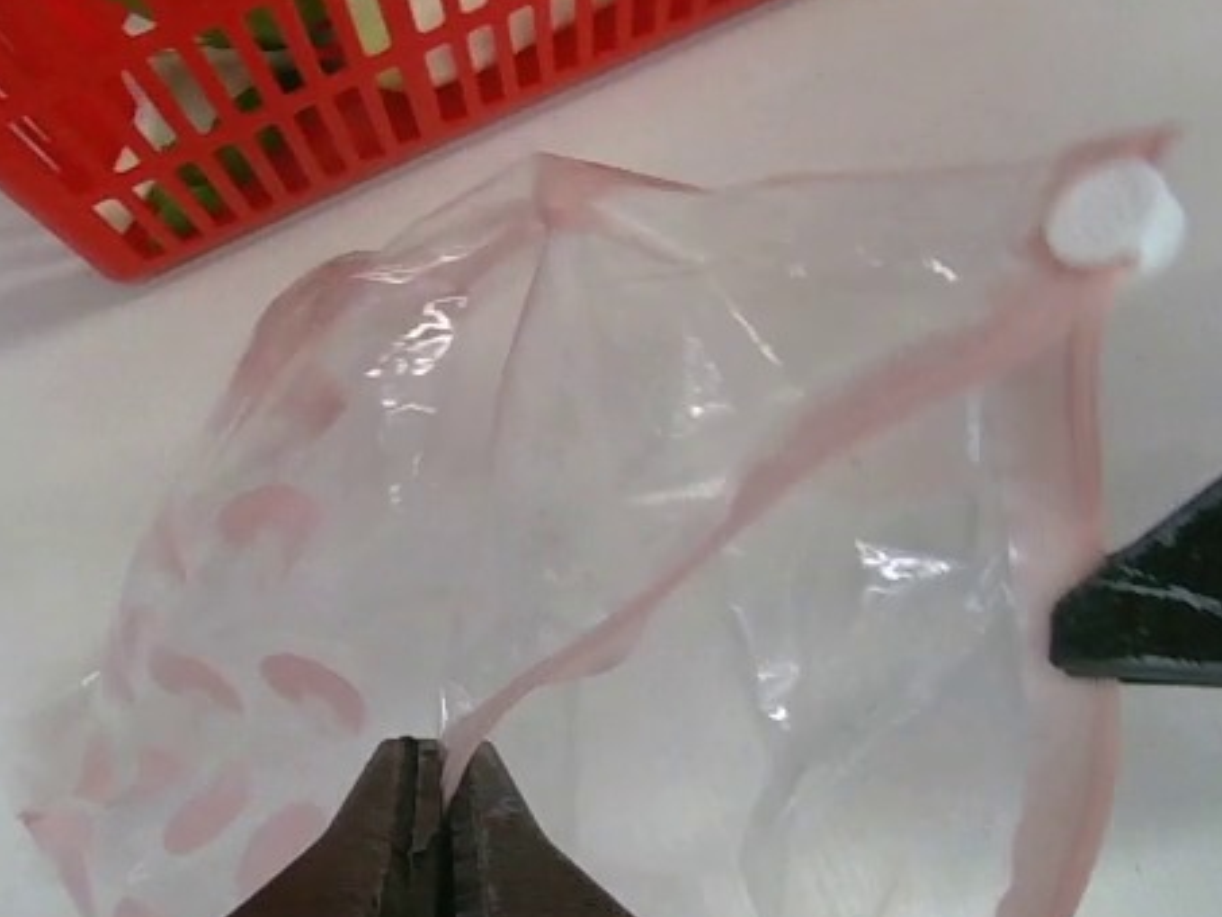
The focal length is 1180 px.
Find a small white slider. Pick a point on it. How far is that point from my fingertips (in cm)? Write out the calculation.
Where the fingertips would meet: at (449, 771), depth ≈ 14.9 cm
Small white slider: at (1118, 214), depth ≈ 38.1 cm
Ahead = object depth - fingertip depth = 38.1 - 14.9 = 23.2 cm
Right of the fingertips ≈ 21.7 cm
Down from the fingertips ≈ -15.4 cm
Distance = √(ahead² + right² + down²) = √(23.2² + 21.7² + (-15.4)²) = 35.3 cm
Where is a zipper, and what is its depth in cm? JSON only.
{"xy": [816, 424], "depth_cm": 36.4}
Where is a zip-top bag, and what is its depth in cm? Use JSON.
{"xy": [597, 476], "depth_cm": 36.2}
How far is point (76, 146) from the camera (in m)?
0.353
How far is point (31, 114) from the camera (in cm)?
33.4
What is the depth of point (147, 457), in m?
0.421
